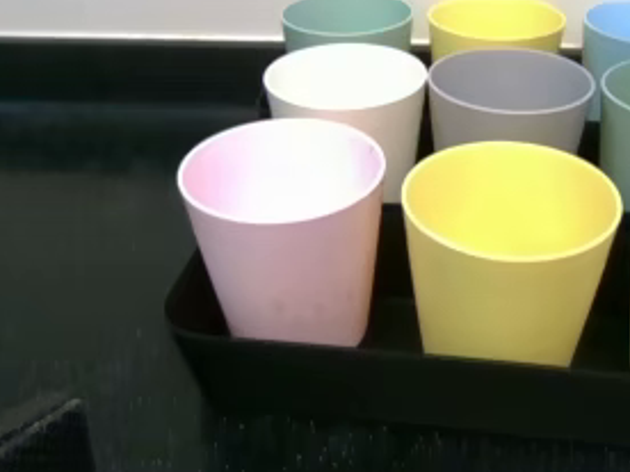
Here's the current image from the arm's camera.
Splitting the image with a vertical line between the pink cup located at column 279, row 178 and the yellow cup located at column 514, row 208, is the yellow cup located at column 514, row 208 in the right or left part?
Right.
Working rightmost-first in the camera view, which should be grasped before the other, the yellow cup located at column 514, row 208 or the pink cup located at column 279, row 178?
The yellow cup.
